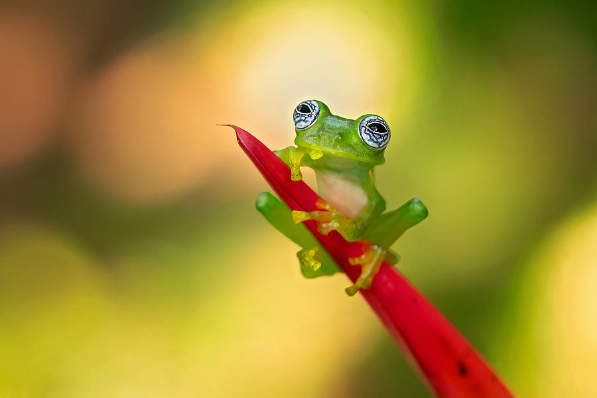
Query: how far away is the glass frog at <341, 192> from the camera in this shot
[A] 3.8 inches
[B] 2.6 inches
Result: A
